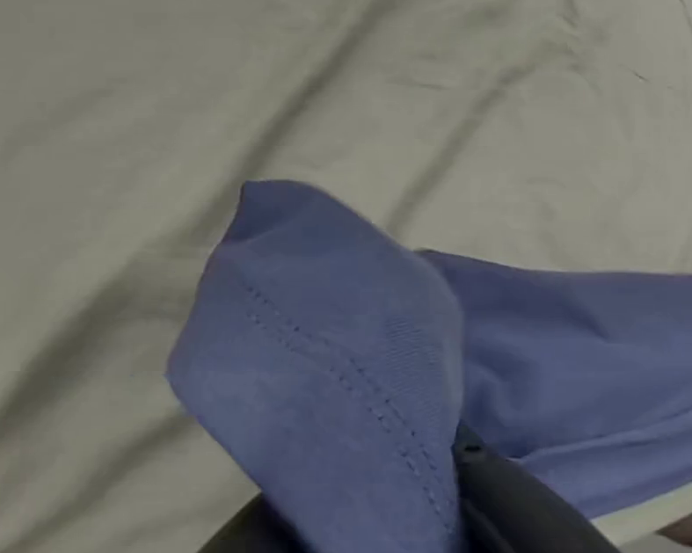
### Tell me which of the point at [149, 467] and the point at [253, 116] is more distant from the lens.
The point at [253, 116]

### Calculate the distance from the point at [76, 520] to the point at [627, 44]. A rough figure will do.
578 millimetres

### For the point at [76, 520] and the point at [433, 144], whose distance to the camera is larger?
The point at [433, 144]

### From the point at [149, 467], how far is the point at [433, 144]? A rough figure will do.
248 millimetres

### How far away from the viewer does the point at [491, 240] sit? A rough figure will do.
306 millimetres

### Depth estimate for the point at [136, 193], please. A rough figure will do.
244 millimetres

